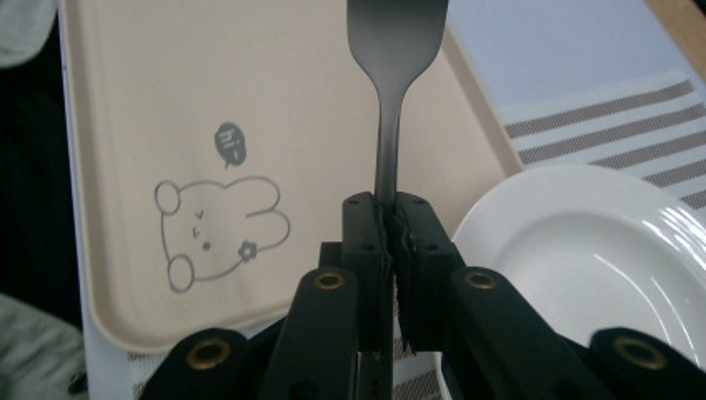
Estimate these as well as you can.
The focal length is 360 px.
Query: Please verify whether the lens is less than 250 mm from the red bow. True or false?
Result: The camera can't see the red bow from here.
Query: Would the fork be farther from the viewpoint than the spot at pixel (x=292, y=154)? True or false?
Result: false
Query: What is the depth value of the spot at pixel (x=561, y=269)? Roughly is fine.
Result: about 230 mm
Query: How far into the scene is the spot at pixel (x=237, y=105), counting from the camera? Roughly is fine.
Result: about 247 mm
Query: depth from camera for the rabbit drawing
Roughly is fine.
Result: about 214 mm
